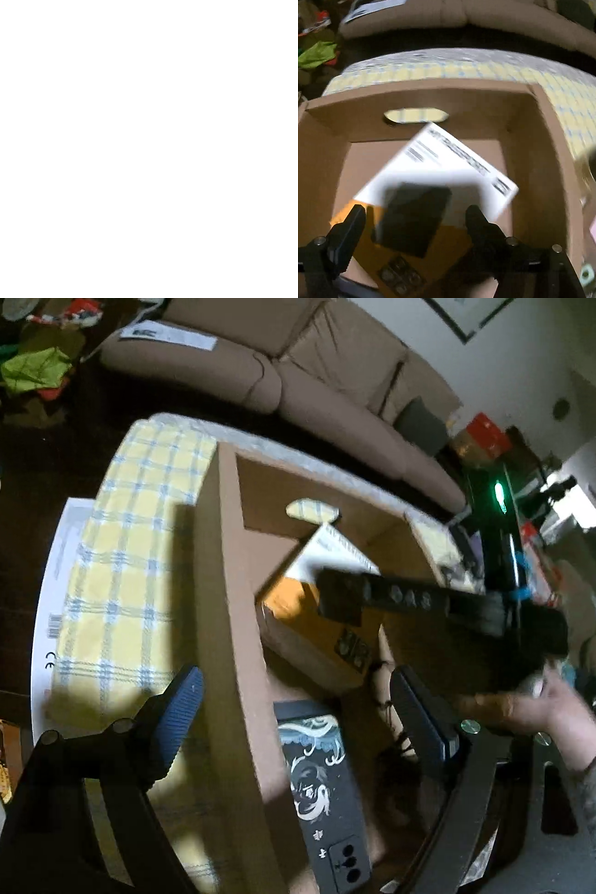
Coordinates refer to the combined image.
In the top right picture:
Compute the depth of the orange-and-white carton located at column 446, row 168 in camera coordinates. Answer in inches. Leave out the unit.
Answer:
5.5
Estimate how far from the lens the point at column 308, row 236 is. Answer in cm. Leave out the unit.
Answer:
10.8
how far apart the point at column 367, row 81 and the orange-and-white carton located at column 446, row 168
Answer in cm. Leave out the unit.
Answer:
23.2
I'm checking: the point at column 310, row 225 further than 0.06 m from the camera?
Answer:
yep
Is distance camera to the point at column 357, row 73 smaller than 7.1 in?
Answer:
nope
